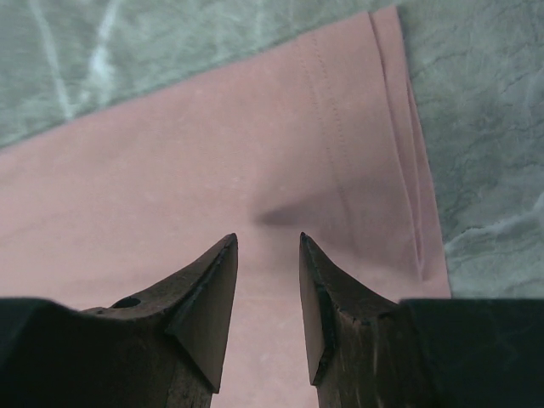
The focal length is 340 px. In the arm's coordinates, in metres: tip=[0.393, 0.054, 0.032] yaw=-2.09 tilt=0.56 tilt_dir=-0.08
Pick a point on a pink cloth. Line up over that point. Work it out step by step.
Pink cloth: at (280, 144)
Going straight down, the gripper lands at: (277, 228)
Offset right in the picture ≈ 0.002 m
Offset up in the picture ≈ 0.043 m
Picture right, in the arm's axes = (cos(yaw), sin(yaw)) = (cos(-2.09), sin(-2.09)) = (-0.496, -0.868)
Picture up, in the arm's axes = (-sin(yaw), cos(yaw)) = (0.868, -0.496)
Move = offset right × picture right + offset up × picture up = 0.002 × (-0.496, -0.868) + 0.043 × (0.868, -0.496) = (0.036, -0.023) m
Target = tip + move = (0.393, 0.054) + (0.036, -0.023) = (0.429, 0.031) m
Length of the move = √(0.036² + (-0.023)²) = 0.043 m
Already lined up (within 0.02 m)? 0.043 ≥ 0.02, so no
